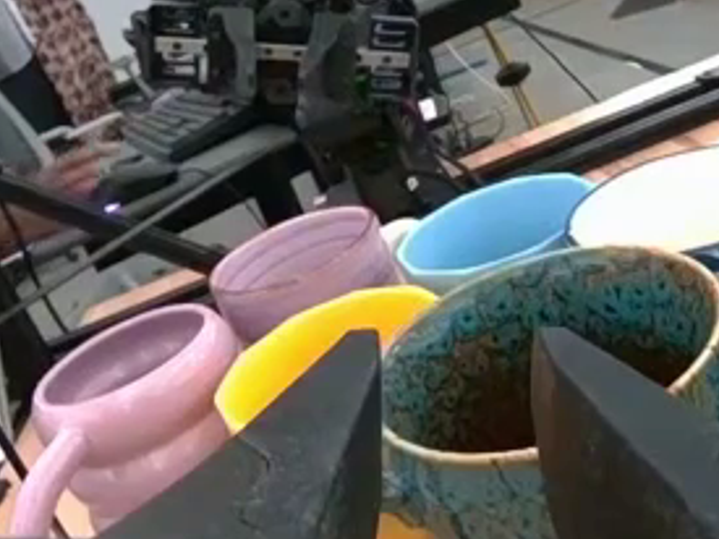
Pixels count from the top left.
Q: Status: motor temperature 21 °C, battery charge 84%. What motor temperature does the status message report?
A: 21 °C
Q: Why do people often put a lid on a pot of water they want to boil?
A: A lid traps heat, so the water boils faster.
Q: What distance is the spot at column 458, row 391 from the camera at (cm)?
A: ~27.5 cm
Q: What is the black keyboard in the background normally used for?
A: Typing on a computer
Q: distance from camera to the surface at column 550, row 404 (cm)?
A: ~9.7 cm
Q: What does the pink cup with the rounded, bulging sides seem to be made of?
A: It seems to be made of glazed ceramic.
Q: Tell me the distance from the camera to the surface at column 166, row 443. (in cm)
A: ~33.5 cm
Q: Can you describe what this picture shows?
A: A dark two-fingered gripper reaches toward a cluster of colorful mugs and cups, with a keyboard, robotic equipment and a person's hand in the background.
Q: Straight-line distance, the spot at column 458, row 391 to the surface at column 53, row 485 (cm)?
A: ~15.3 cm
